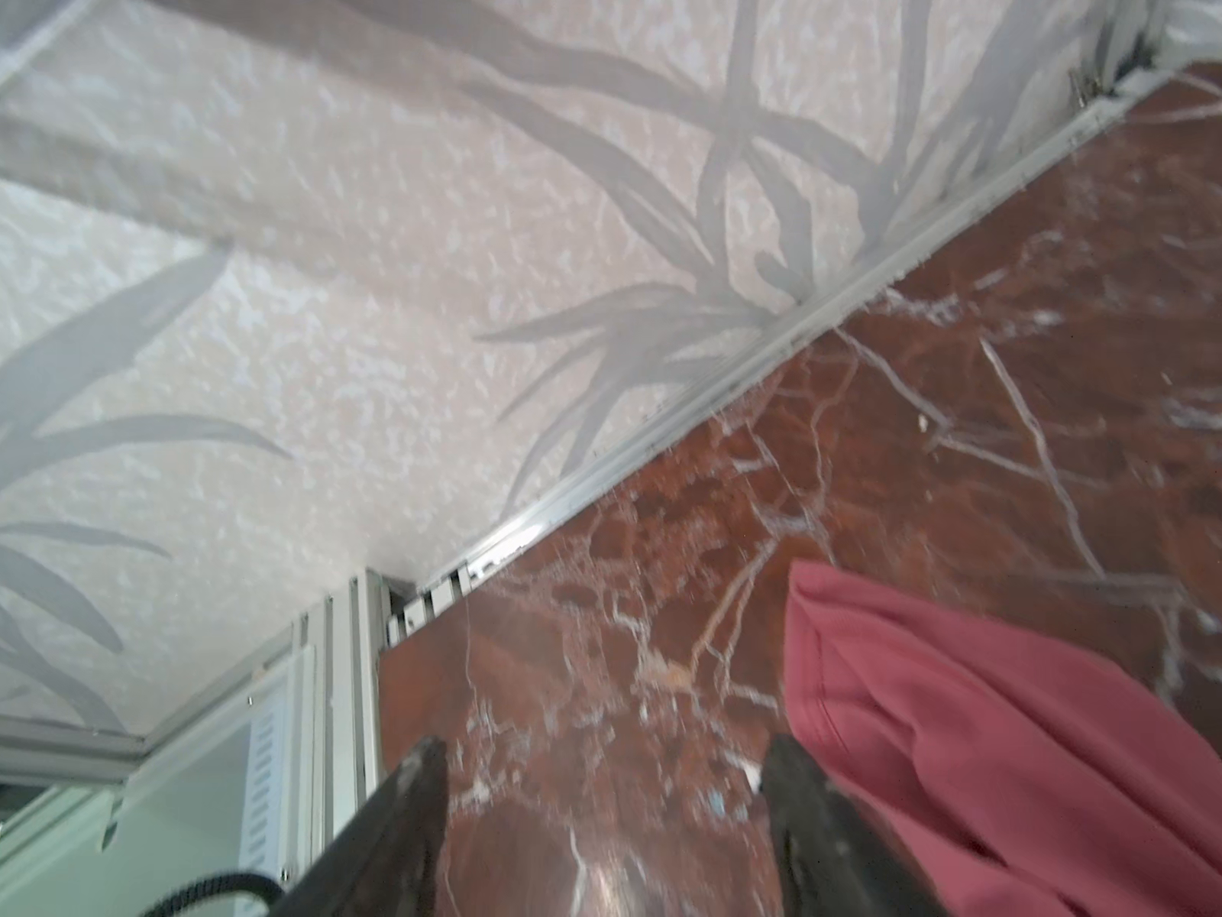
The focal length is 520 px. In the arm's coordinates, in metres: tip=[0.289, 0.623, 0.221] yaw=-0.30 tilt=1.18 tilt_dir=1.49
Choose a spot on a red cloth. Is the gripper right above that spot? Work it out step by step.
Red cloth: pixel (1048, 788)
Where the gripper would land: (797, 834)
Gap right in the picture: about 0.101 m
Gap up in the picture: about 0.010 m
Picture right, in the arm's axes = (cos(yaw), sin(yaw)) = (cos(-0.30), sin(-0.30)) = (0.955, -0.296)
Picture up, in the arm's axes = (-sin(yaw), cos(yaw)) = (0.296, 0.955)
Move = gap right * picture right + gap up * picture up = 0.101 * (0.955, -0.296) + 0.010 * (0.296, 0.955) = (0.099, -0.020) m
Goal = tip + move = (0.289, 0.623) + (0.099, -0.020) = (0.388, 0.603) m
Length of the move = sqrt(0.099^2 + (-0.020)^2) = 0.101 m
Lined up (within 0.02 m)? 0.101 >= 0.02, so no
